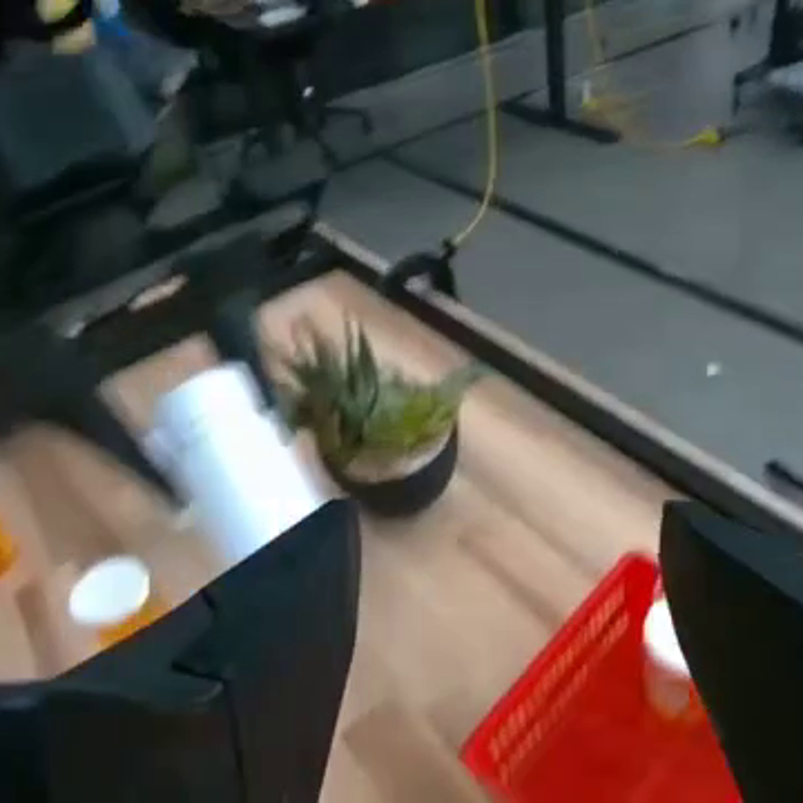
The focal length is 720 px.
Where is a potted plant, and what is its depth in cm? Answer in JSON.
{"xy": [382, 415], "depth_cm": 49.5}
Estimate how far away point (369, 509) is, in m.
0.534
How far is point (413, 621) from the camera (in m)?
0.458
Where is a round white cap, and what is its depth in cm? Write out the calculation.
Location: (110, 592)
Edge pixels: (72, 591), (148, 591)
Size in pixels = 148 - 72 = 76 px
True size ≈ 4.6 cm
Distance from the camera = focal length · true size / size in pixels = 720 · 4.6 / 76 = 43.6 cm
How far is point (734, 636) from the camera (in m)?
0.083
